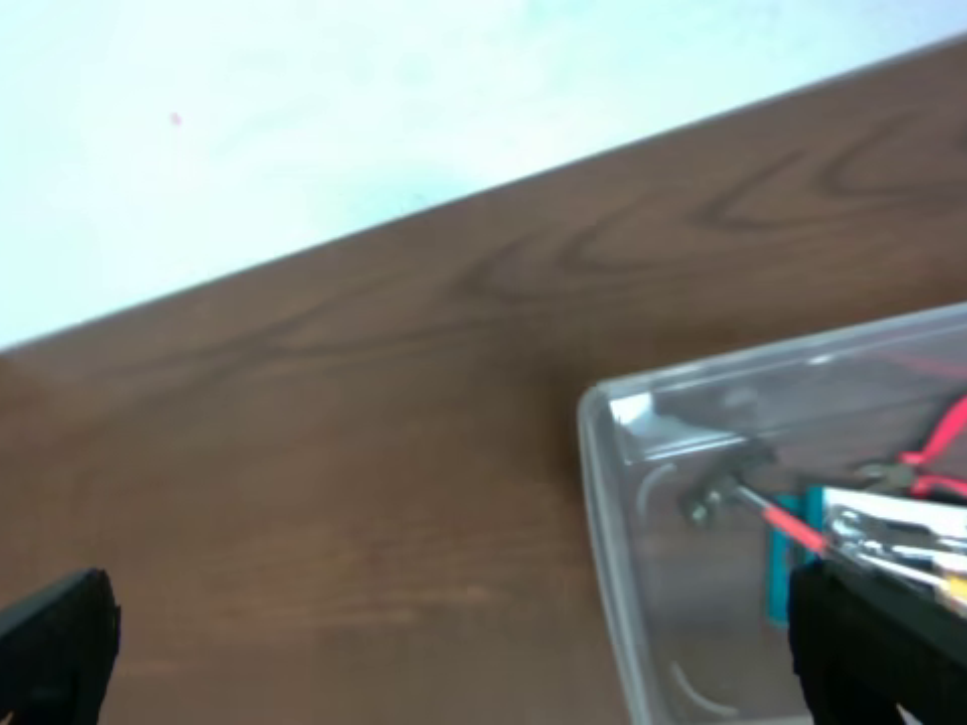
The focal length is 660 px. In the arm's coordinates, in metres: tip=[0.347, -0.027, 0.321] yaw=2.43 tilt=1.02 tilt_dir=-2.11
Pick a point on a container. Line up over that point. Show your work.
Container: pixel (837, 393)
Going straight down, the gripper lands at: (623, 717)
Gap right in the picture ≈ 0.156 m
Gap up in the picture ≈ 0.183 m
Picture right, in the arm's axes = (cos(yaw), sin(yaw)) = (cos(2.43), sin(2.43)) = (-0.757, 0.653)
Picture up, in the arm's axes = (-sin(yaw), cos(yaw)) = (-0.653, -0.757)
Move = gap right * picture right + gap up * picture up = 0.156 * (-0.757, 0.653) + 0.183 * (-0.653, -0.757) = (-0.238, -0.037) m
Target = tip + move = (0.347, -0.027) + (-0.238, -0.037) = (0.109, -0.064) m
Distance to move = sqrt((-0.238)^2 + (-0.037)^2) = 0.241 m
Lined up before moving (within 0.02 m)? 0.241 >= 0.02, so no
